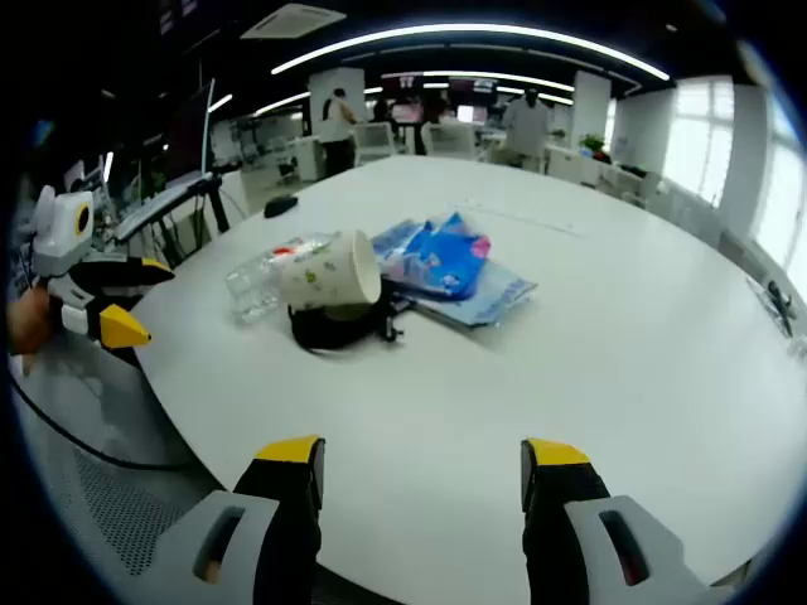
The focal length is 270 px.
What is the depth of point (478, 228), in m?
0.432
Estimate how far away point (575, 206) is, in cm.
58.6
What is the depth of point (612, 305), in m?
0.285
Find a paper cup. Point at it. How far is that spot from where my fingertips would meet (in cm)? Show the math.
Where the fingertips would meet: at (438, 423), depth ≈ 12.8 cm
Paper cup: at (337, 274), depth ≈ 21.6 cm
Forward = object depth − fingertip depth = 21.6 − 12.8 = 8.8 cm
Right of the fingertips ≈ -7.8 cm
Down from the fingertips ≈ -9.0 cm
Distance = √(forward² + right² + down²) = √(8.8² + (-7.8)² + (-9.0)²) = 14.8 cm
